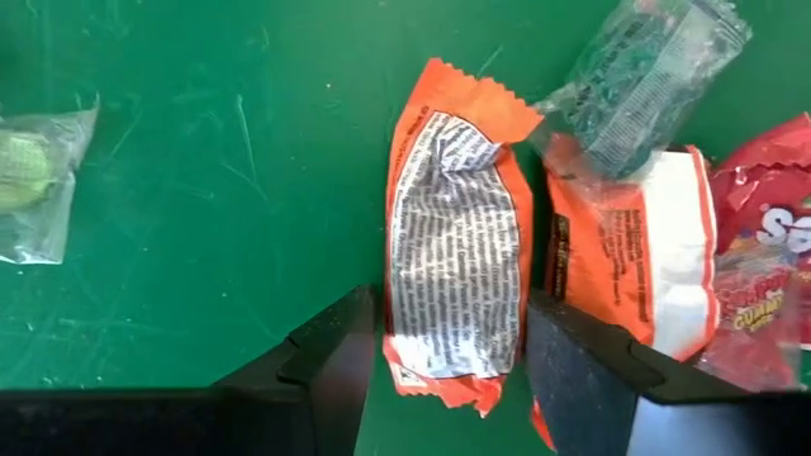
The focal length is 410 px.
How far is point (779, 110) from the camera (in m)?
0.13
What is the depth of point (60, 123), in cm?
9.2
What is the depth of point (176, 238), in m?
0.10
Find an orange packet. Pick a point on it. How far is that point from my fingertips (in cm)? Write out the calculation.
Where the fingertips would meet: pixel (447, 304), depth ≈ 11.0 cm
Orange packet: pixel (458, 190), depth ≈ 9.5 cm
Ahead = object depth - fingertip depth = 9.5 - 11.0 = -1.5 cm
Right of the fingertips ≈ 0.1 cm
Down from the fingertips ≈ -2.9 cm
Straight-line distance = √(ahead² + right² + down²) = √((-1.5)² + 0.1² + (-2.9)²) = 3.3 cm
